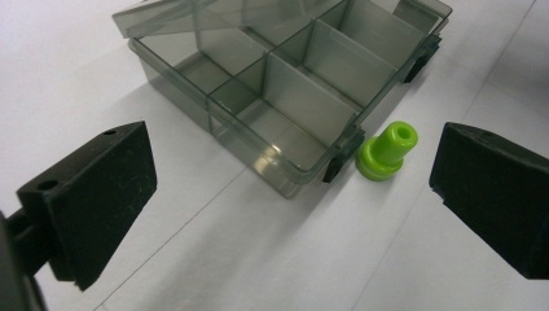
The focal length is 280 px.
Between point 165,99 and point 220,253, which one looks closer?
point 220,253

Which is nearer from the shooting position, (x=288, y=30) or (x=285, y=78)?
(x=285, y=78)

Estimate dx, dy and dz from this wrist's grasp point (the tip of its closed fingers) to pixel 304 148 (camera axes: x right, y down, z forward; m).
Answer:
(0.015, 0.000, 0.075)

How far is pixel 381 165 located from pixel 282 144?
0.06m

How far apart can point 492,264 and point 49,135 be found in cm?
27.1

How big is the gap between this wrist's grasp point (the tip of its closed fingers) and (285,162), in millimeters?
23

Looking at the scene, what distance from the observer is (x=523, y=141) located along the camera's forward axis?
216 millimetres

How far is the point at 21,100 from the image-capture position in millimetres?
173

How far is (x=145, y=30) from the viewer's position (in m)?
0.16

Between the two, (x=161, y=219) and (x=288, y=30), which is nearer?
(x=161, y=219)

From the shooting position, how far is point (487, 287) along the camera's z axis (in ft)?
0.51

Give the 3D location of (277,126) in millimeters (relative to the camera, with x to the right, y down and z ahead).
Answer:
(2, -20, 188)

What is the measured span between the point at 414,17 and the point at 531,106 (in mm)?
126

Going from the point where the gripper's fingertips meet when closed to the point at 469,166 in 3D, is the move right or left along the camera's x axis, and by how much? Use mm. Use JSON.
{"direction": "right", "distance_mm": 44}

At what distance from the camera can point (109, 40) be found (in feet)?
0.68

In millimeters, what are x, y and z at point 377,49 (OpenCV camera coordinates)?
(82, -84, 223)

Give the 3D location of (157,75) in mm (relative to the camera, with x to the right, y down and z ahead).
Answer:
(-71, -48, 170)

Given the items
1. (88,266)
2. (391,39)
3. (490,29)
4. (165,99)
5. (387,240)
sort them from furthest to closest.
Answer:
(490,29), (391,39), (165,99), (387,240), (88,266)

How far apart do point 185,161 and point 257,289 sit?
0.08 metres

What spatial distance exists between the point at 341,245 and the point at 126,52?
198mm

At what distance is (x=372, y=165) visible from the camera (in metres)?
0.17

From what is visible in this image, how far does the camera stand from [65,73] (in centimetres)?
18.7

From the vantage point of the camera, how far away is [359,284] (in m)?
0.15

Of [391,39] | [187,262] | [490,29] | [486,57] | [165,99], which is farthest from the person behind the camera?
[490,29]

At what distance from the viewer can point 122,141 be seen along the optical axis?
0.224 ft

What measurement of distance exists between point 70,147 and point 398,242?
19.8 cm

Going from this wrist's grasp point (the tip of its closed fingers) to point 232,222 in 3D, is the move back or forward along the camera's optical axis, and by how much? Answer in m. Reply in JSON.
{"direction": "forward", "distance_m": 0.047}
